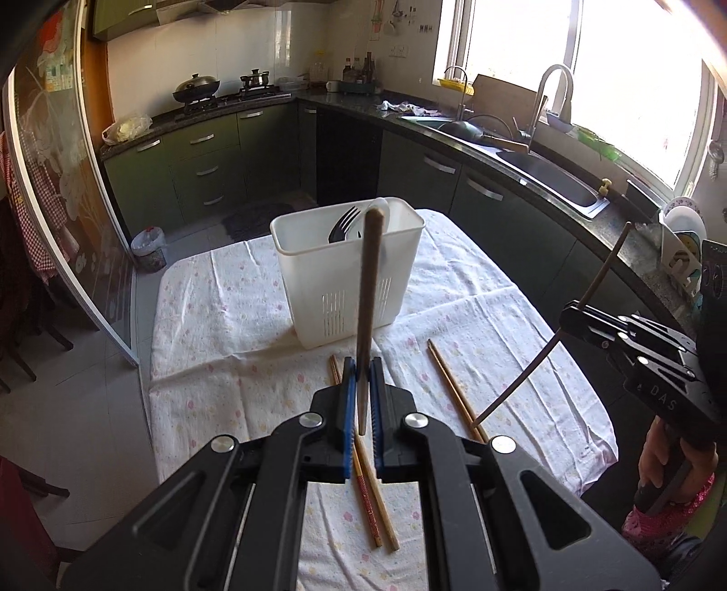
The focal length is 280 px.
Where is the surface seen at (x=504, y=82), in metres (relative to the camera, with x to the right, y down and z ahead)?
(0.679, -1.023, 0.895)

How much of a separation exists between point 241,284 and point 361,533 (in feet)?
1.243

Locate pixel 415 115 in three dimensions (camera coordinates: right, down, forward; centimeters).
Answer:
(23.9, -80.3, 102.5)

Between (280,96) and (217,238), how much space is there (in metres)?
1.019

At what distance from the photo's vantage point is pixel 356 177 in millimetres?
1275

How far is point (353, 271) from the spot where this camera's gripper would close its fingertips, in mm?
150

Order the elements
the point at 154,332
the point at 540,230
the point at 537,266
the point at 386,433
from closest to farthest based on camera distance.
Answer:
the point at 386,433 < the point at 154,332 < the point at 540,230 < the point at 537,266

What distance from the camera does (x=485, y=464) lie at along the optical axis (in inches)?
2.43

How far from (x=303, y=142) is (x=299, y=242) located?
66.12 inches

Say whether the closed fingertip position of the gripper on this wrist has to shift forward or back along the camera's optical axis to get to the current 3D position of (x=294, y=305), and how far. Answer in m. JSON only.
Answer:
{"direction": "forward", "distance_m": 0.146}

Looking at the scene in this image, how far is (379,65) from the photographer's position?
1417 millimetres

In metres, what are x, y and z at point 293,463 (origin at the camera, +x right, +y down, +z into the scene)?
(-0.017, 0.042, 0.061)

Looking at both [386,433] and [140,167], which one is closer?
[386,433]

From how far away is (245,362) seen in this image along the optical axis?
1.051 feet

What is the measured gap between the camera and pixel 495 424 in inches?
11.27

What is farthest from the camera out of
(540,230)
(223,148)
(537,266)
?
(223,148)

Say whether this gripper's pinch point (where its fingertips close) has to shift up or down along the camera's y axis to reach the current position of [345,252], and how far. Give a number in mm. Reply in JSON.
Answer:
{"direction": "up", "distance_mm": 74}

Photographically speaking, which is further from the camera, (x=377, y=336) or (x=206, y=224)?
(x=206, y=224)

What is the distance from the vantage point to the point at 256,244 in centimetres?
47.9

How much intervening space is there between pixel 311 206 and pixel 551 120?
5.205 feet

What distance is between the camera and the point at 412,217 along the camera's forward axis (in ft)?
0.942

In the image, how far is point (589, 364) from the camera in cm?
57.0

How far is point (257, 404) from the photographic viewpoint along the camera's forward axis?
0.290m

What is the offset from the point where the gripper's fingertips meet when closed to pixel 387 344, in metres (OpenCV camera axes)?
(0.034, 0.024, 0.220)

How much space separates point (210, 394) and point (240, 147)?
5.540 feet

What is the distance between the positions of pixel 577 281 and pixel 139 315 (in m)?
1.883

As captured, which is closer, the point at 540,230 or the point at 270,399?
the point at 270,399
